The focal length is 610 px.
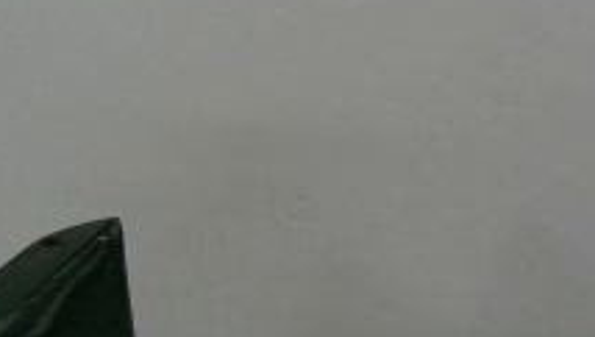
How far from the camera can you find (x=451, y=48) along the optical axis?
0.655ft

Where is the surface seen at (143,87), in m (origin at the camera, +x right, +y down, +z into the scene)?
(-0.046, -0.024, 0.190)

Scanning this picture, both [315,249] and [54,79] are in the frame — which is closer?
[315,249]

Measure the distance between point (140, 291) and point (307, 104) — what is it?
0.240ft

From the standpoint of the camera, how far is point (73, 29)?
20.7 cm

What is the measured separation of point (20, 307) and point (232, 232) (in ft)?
0.300

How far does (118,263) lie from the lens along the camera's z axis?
0.087 meters

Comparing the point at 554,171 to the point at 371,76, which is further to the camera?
the point at 371,76

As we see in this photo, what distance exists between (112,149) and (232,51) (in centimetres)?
5.0

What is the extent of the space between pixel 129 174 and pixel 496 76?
0.381 feet

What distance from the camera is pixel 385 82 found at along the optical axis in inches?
7.50

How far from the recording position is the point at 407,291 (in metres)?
0.147

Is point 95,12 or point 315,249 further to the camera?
point 95,12

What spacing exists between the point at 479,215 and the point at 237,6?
4.34 inches

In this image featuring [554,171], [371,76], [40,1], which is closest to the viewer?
[554,171]

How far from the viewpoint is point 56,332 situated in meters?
0.071

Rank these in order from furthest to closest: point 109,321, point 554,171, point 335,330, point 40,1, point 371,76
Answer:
point 40,1 → point 371,76 → point 554,171 → point 335,330 → point 109,321

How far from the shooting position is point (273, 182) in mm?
168

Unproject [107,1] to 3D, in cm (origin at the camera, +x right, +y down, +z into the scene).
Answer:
(-6.4, -5.6, 21.6)

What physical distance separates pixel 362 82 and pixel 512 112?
0.047 metres

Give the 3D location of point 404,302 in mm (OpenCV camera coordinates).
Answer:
(27, 33, 145)

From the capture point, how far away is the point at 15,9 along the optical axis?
8.40 inches

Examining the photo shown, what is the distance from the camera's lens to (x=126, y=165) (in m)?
0.173
